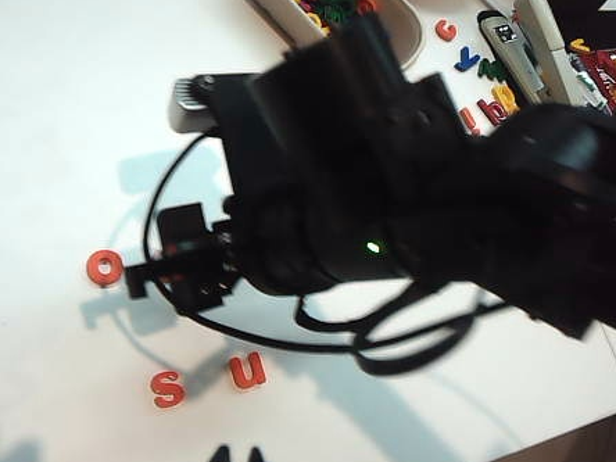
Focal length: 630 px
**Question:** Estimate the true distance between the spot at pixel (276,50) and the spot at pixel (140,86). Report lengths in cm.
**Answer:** 13.9 cm

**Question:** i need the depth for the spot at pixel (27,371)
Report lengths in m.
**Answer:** 0.400 m

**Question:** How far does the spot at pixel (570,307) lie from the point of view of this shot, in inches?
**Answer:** 8.1 in

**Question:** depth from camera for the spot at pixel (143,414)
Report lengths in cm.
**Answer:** 41.8 cm

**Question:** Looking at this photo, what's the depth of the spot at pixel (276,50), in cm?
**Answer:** 58.4 cm

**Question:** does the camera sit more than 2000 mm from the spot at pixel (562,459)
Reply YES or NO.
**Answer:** NO

